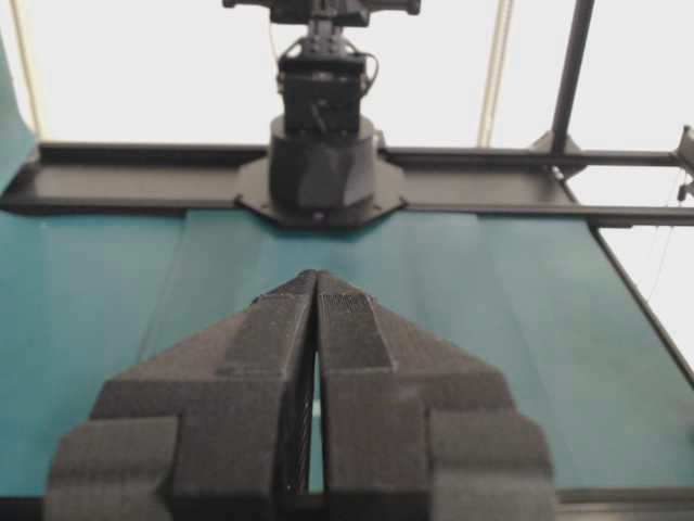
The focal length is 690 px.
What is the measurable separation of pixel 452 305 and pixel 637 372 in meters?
0.148

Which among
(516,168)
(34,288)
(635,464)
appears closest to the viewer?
(635,464)

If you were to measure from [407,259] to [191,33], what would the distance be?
78.7cm

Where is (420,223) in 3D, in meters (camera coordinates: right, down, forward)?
(0.087, -0.034, 0.699)

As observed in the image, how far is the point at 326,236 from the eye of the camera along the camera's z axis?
672mm

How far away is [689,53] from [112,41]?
1044 mm

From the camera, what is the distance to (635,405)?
1.557 ft

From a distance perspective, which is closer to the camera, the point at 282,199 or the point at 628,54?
the point at 282,199

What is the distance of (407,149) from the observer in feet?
2.786

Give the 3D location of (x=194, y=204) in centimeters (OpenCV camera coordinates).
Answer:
(-14.6, -5.4, 72.3)

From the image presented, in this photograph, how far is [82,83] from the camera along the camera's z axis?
1.290 m

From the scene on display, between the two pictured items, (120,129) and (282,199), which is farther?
(120,129)

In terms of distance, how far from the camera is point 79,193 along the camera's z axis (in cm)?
75.3

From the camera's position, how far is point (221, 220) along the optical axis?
2.290ft

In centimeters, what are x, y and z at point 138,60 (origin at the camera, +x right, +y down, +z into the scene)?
(-35.9, -35.8, 126.0)

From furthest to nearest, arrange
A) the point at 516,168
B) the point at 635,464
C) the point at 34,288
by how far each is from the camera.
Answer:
the point at 516,168, the point at 34,288, the point at 635,464

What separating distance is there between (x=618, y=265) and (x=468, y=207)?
16.5 centimetres

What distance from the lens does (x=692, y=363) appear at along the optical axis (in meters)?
0.525

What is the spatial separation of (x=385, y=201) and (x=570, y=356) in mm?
270

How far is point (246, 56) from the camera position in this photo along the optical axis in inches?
49.26

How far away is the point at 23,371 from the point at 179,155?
0.402m

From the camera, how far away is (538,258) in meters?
0.648

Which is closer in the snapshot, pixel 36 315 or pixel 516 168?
pixel 36 315
